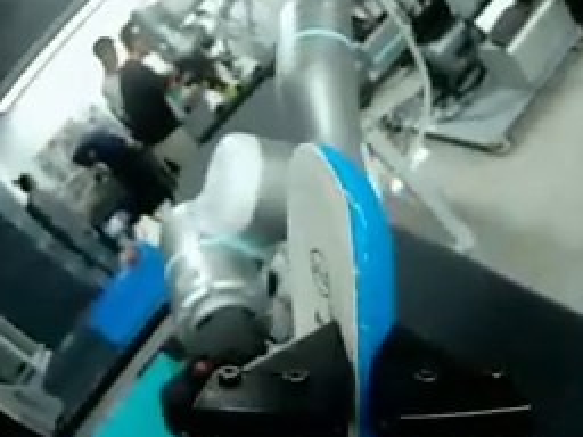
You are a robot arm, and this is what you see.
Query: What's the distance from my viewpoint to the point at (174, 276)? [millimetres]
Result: Roughly 471 millimetres
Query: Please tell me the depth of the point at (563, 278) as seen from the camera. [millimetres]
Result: Roughly 1240 millimetres
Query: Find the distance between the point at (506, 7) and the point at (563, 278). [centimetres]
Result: Roughly 113.3 centimetres
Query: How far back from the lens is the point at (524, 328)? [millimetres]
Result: Roughly 454 millimetres
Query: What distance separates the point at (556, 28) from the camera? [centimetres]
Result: Roughly 170.5 centimetres
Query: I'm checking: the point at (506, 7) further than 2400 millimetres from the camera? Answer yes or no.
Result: No
